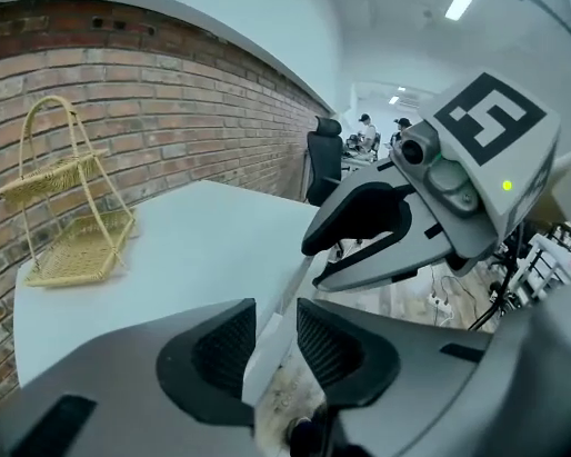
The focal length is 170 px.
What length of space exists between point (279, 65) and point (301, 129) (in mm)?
918

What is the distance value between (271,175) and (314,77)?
42.20 inches

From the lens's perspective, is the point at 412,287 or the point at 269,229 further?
the point at 412,287

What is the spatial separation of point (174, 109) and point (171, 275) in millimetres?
615

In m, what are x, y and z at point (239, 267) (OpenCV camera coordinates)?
(-0.088, 0.076, 0.316)

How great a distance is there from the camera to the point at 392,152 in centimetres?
12.7

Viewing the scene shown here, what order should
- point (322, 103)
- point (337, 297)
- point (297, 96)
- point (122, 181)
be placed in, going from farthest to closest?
point (322, 103) > point (297, 96) > point (337, 297) > point (122, 181)

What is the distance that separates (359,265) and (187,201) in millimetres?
579

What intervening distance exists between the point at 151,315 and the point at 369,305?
124.6 cm

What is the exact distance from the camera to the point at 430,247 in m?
0.093

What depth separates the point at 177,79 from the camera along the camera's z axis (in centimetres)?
42.4

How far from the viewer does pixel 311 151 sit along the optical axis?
132.6 cm

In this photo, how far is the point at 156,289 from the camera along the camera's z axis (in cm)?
23.9

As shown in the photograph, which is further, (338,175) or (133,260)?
(338,175)

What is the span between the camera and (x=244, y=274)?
304mm

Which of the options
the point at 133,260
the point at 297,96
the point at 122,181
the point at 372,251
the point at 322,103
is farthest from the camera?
the point at 322,103

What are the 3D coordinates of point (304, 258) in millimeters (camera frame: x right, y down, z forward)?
(42, 65, 361)

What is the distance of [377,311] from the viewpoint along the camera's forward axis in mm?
1032

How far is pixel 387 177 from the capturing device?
129 millimetres

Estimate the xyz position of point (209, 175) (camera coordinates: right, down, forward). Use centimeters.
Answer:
(-37.8, -26.4, 76.5)

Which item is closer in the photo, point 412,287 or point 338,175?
point 412,287

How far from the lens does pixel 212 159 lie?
749 mm

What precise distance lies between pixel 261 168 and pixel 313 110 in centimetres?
134.7
